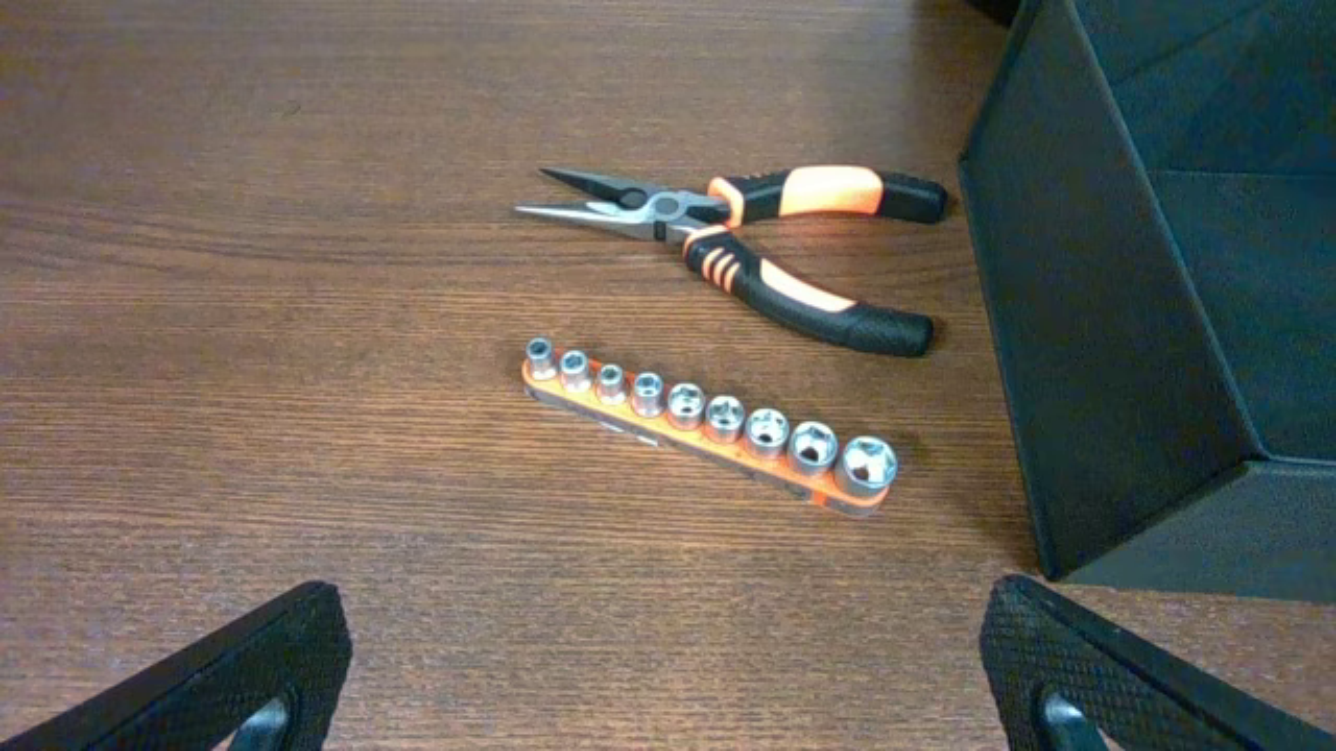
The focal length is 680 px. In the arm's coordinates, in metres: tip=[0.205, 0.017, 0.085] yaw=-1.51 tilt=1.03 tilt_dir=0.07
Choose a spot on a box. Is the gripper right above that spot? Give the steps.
Box: at (1124, 347)
Spot straight below the gripper: (671, 710)
Gap right in the picture ≈ 0.109 m
Gap up in the picture ≈ 0.070 m
Picture right, in the arm's axes = (cos(yaw), sin(yaw)) = (cos(-1.51), sin(-1.51)) = (0.061, -0.998)
Picture up, in the arm's axes = (-sin(yaw), cos(yaw)) = (0.998, 0.061)
Move = gap right * picture right + gap up * picture up = 0.109 * (0.061, -0.998) + 0.070 * (0.998, 0.061) = (0.077, -0.105) m
New position = tip + move = (0.205, 0.017) + (0.077, -0.105) = (0.282, -0.088) m
Distance to move = sqrt(0.077^2 + (-0.105)^2) = 0.130 m
Lined up (within 0.02 m)? 0.130 >= 0.02, so no
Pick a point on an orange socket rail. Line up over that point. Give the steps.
Orange socket rail: at (652, 428)
Spot straight below the gripper: (671, 710)
Gap right in the picture ≈ -0.006 m
Gap up in the picture ≈ 0.080 m
Picture right, in the arm's axes = (cos(yaw), sin(yaw)) = (cos(-1.51), sin(-1.51)) = (0.061, -0.998)
Picture up, in the arm's axes = (-sin(yaw), cos(yaw)) = (0.998, 0.061)
Move = gap right * picture right + gap up * picture up = -0.006 * (0.061, -0.998) + 0.080 * (0.998, 0.061) = (0.079, 0.011) m
New position = tip + move = (0.205, 0.017) + (0.079, 0.011) = (0.284, 0.028) m
Distance to move = sqrt(0.079^2 + 0.011^2) = 0.080 m
Lined up to begin with (within 0.02 m)? 0.080 >= 0.02, so no
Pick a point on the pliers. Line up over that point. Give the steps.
Pliers: at (641, 209)
Spot straight below the gripper: (671, 710)
Gap right in the picture ≈ -0.011 m
Gap up in the picture ≈ 0.174 m
Picture right, in the arm's axes = (cos(yaw), sin(yaw)) = (cos(-1.51), sin(-1.51)) = (0.061, -0.998)
Picture up, in the arm's axes = (-sin(yaw), cos(yaw)) = (0.998, 0.061)
Move = gap right * picture right + gap up * picture up = -0.011 * (0.061, -0.998) + 0.174 * (0.998, 0.061) = (0.173, 0.022) m
New position = tip + move = (0.205, 0.017) + (0.173, 0.022) = (0.378, 0.039) m
Distance to move = sqrt(0.173^2 + 0.022^2) = 0.174 m
Lined up to begin with (within 0.02 m)? 0.174 >= 0.02, so no
